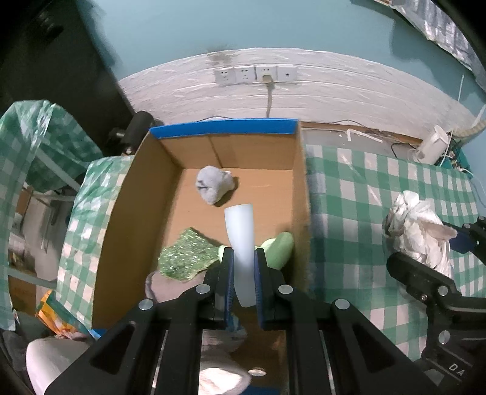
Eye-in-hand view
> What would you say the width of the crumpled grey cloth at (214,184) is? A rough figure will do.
6 cm wide.
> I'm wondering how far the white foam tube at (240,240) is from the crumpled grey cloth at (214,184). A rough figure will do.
About 15 cm apart.
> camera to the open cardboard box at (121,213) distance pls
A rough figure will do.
Looks like 21 cm.
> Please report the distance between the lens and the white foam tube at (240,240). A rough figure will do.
Estimated at 12 cm.
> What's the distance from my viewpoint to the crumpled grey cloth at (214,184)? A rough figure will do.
It's 26 cm away.
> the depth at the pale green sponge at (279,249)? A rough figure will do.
Roughly 21 cm from the viewpoint.
